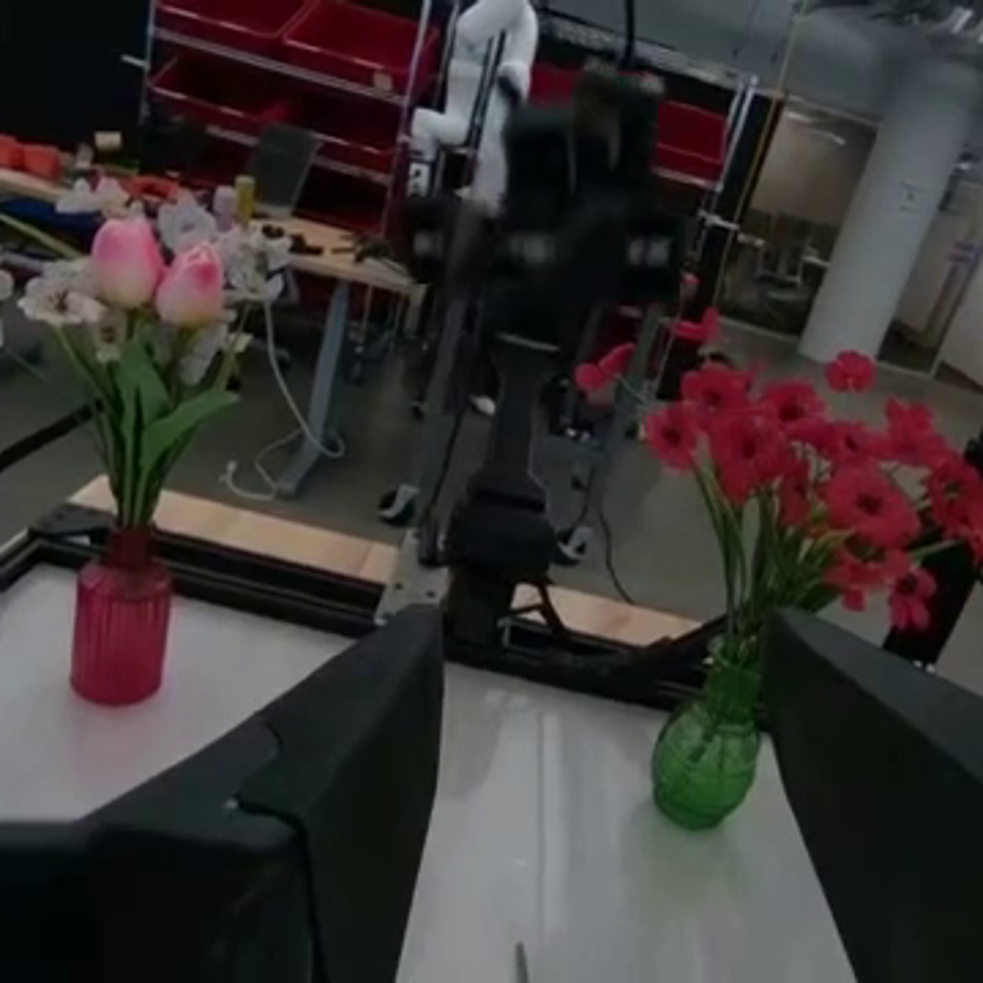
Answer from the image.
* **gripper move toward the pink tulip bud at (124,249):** left: 21.8 cm, up: 2.2 cm and forward: 36.4 cm
